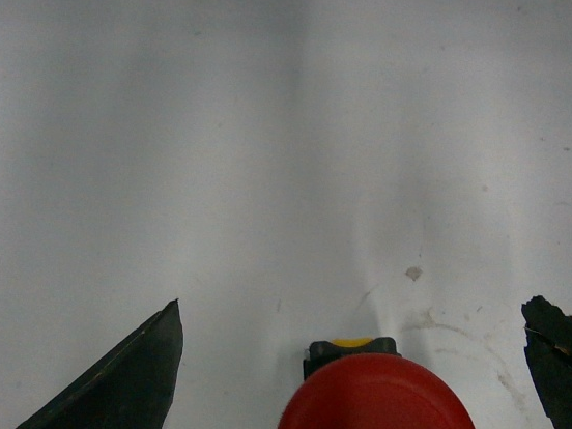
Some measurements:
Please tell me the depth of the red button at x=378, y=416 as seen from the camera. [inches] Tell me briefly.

It's about 2.9 in away.

